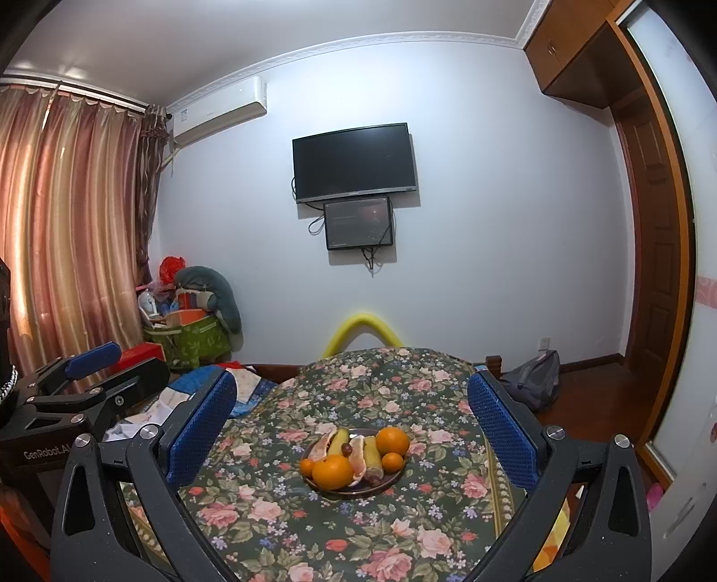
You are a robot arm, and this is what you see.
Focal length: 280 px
In this picture, how far from the camera is the point at (301, 515)? (Unit: m) Use a full sentence.
The point at (301, 515) is at a depth of 0.33 m.
In this picture, how far from the camera is the point at (151, 320)? (Unit: m) Use a full sentence.
The point at (151, 320) is at a depth of 1.57 m.
In this picture, how far from the camera is the point at (260, 102)? (Unit: m) Use a full sentence.
The point at (260, 102) is at a depth of 1.50 m.
In this picture, how far from the camera is the point at (295, 147)? (Unit: m) Use a full sentence.
The point at (295, 147) is at a depth of 1.55 m.
In this picture, how far from the camera is the point at (495, 278)? (Unit: m) Use a full sentence.
The point at (495, 278) is at a depth of 1.56 m.
In this picture, how far from the camera is the point at (168, 213)? (Unit: m) Use a full sentence.
The point at (168, 213) is at a depth of 1.90 m.
Please report the distance between the lens and the point at (314, 169). (Unit: m) Use a full sentence.
From the look of it, the point at (314, 169) is 1.56 m from the camera.
